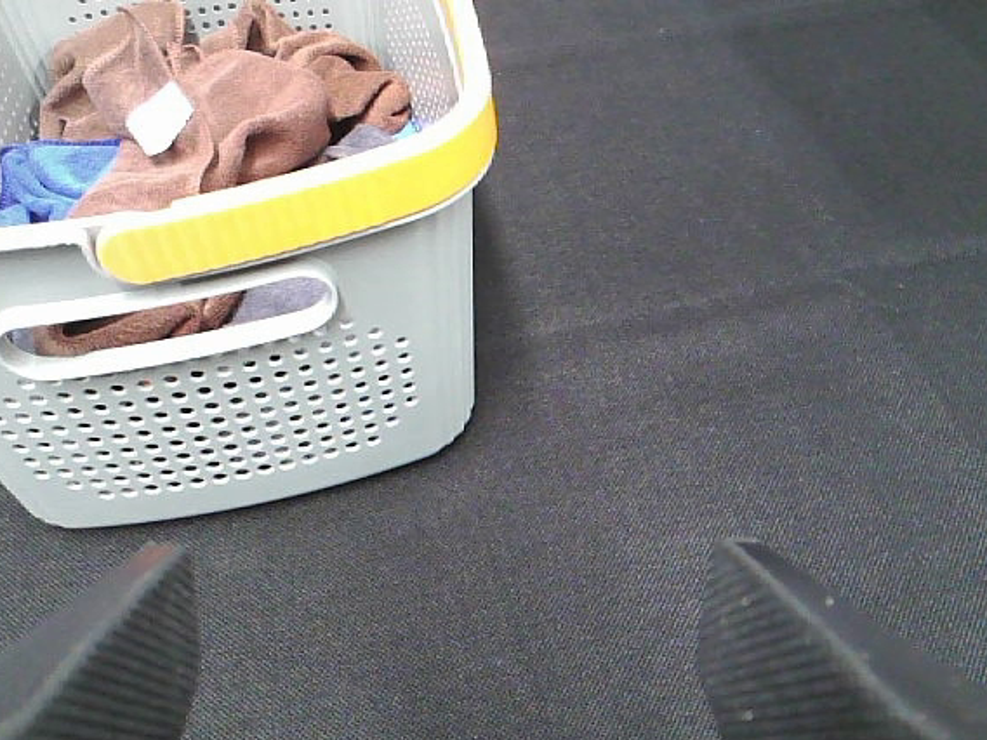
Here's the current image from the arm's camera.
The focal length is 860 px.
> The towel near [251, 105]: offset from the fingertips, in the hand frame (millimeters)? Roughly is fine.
106 millimetres left, 44 millimetres up and 417 millimetres forward
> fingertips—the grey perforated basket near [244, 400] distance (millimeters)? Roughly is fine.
254 millimetres
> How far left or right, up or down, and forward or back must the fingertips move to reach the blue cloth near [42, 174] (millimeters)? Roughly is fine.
216 millimetres left, 9 millimetres up and 384 millimetres forward
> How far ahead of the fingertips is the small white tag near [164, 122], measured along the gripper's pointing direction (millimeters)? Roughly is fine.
359 millimetres
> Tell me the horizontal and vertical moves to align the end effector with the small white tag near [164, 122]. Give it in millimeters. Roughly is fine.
139 millimetres left and 39 millimetres up
